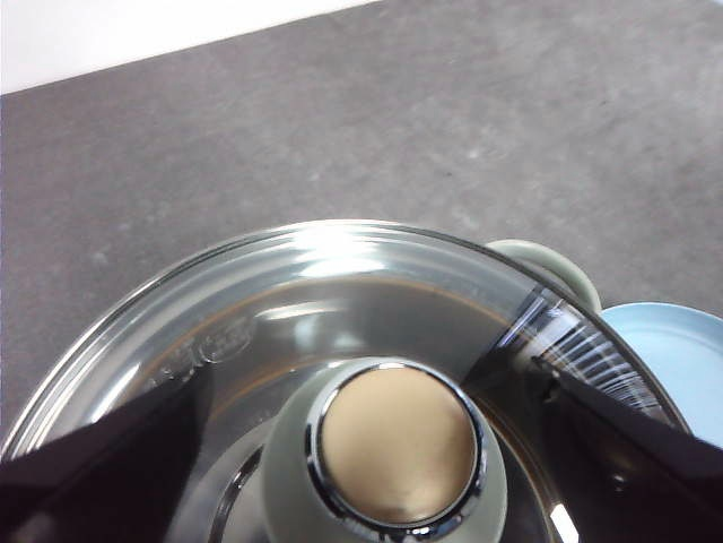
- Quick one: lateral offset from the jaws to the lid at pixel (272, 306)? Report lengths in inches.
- Just about 1.6 inches left.
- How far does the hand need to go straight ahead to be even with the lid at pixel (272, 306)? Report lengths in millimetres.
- Close to 87 millimetres.
